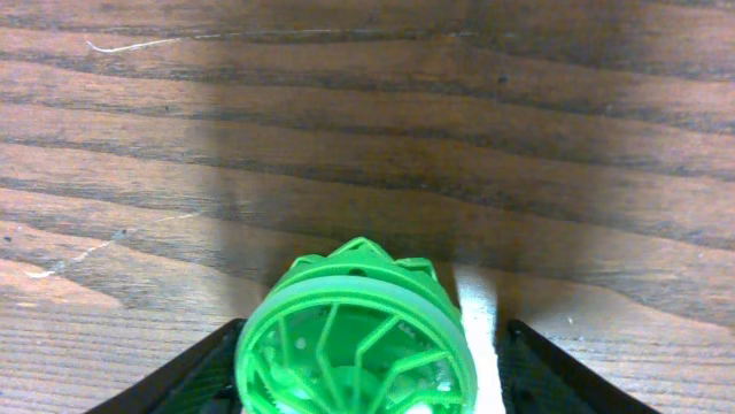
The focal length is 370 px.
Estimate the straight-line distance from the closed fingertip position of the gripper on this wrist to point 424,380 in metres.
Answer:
0.027

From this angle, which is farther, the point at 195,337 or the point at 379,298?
the point at 195,337

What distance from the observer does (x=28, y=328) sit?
0.113 meters

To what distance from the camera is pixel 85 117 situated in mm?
91

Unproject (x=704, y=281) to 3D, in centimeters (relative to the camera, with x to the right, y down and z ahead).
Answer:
(7.8, 1.7, 8.7)

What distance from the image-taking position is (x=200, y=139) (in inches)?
3.51

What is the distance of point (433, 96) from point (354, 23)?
23 mm

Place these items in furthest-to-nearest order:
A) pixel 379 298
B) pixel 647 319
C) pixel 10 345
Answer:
pixel 10 345 > pixel 647 319 > pixel 379 298

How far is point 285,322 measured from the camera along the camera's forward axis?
0.072 metres

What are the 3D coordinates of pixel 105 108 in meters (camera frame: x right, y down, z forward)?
(-0.064, -0.024, 0.089)

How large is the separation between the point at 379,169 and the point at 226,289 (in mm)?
54

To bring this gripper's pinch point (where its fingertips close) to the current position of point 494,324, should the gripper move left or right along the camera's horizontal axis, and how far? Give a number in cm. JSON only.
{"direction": "right", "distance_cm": 3.3}

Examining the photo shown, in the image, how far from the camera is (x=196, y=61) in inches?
3.30

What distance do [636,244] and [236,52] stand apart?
3.98 inches

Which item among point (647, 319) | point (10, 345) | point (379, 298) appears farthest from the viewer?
point (10, 345)

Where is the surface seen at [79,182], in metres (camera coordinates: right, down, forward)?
(-0.076, -0.007, 0.096)

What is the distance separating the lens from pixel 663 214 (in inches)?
3.27

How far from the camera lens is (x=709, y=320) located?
8.9cm

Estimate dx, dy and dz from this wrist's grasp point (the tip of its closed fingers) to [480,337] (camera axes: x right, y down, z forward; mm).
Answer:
(30, 0, 2)

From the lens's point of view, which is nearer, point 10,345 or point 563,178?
point 563,178

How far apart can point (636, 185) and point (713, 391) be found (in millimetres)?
61

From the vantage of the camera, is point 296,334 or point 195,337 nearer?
point 296,334

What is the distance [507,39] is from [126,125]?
0.294ft

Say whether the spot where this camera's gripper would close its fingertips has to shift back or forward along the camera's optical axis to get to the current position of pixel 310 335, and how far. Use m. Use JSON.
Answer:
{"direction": "back", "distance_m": 0.024}

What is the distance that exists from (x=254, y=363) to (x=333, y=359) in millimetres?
16

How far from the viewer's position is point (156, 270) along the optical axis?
0.334ft

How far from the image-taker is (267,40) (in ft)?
0.265
